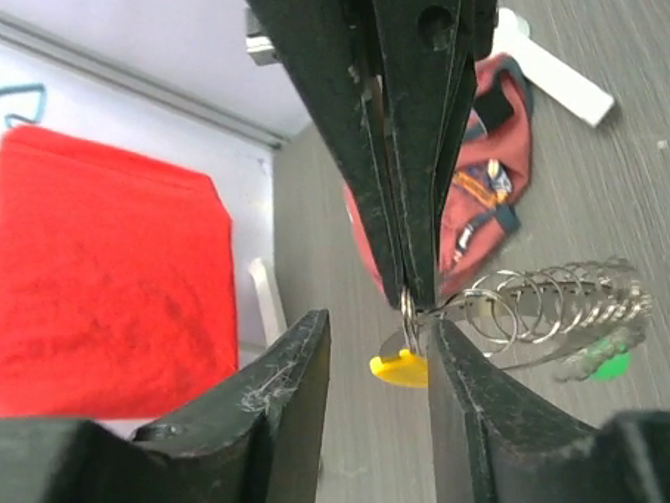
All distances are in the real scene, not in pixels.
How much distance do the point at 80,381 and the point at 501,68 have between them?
0.518 metres

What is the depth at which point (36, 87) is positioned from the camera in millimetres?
836

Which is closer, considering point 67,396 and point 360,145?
point 360,145

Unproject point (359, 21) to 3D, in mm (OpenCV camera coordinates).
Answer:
(6, -50, 127)

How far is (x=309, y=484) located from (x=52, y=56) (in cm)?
91.8

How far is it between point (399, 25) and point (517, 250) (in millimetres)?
470

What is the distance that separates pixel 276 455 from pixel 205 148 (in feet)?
3.151

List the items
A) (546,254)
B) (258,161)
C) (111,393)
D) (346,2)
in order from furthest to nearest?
(258,161)
(111,393)
(546,254)
(346,2)

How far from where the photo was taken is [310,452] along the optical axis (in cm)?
10.6

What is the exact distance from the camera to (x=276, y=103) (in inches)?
39.34

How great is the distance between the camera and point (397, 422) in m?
0.636

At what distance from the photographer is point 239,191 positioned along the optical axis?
0.997 metres

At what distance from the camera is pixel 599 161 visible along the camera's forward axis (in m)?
0.506

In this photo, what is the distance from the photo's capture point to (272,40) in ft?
0.413

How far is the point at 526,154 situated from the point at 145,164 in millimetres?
441

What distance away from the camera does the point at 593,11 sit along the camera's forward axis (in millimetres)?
550

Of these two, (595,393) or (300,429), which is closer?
(300,429)

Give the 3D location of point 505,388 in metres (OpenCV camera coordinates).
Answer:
(0.028, 0.022, 0.092)

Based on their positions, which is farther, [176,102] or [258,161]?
[258,161]

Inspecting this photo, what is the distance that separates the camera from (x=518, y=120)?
0.573 metres

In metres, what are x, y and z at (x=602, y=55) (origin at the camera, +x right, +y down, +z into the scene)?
(0.255, -0.187, 0.530)

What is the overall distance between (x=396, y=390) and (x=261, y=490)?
605 millimetres

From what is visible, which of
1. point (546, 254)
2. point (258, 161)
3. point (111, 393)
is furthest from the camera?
point (258, 161)
